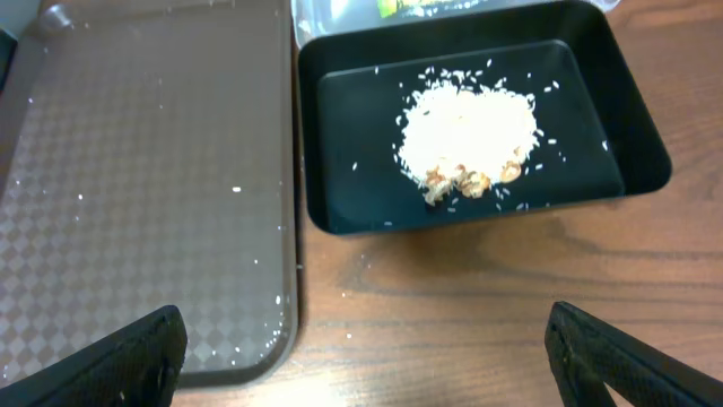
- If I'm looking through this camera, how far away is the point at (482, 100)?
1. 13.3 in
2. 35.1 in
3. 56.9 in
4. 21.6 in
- 1.
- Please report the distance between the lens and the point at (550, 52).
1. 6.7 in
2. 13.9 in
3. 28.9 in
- 2.
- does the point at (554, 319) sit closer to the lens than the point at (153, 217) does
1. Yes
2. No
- 1.
